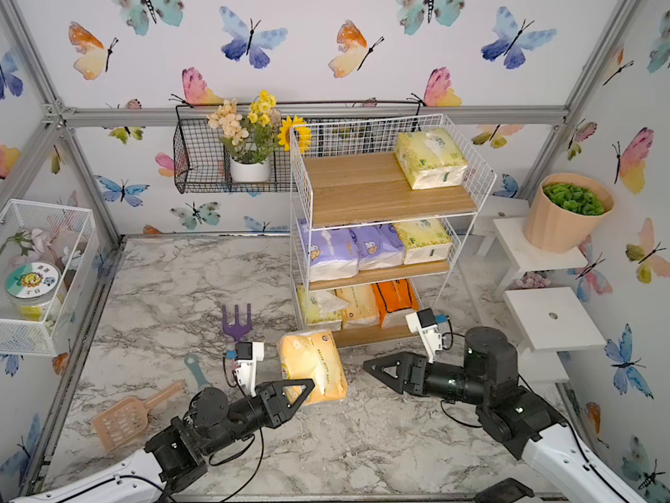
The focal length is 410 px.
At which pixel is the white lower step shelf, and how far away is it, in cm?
(550, 319), 86.3 cm
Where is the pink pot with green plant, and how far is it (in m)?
(566, 207), 0.793 m
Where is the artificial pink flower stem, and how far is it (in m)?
(33, 243), 0.765 m
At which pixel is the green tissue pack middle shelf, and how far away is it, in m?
(430, 241), 0.801 m
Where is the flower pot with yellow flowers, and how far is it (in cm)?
(247, 136), 86.7 cm
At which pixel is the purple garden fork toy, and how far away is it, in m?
(237, 330), 1.029 m
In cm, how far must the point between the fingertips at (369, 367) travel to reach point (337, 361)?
5.8
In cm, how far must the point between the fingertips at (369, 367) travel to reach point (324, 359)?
8.4
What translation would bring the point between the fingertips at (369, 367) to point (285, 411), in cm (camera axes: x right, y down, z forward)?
-14.8, 5.6, -6.7
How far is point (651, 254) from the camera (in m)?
0.752
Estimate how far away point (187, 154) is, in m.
1.009
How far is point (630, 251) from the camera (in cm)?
80.5
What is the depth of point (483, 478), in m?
0.810
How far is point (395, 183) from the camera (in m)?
0.750
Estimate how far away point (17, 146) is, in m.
0.852
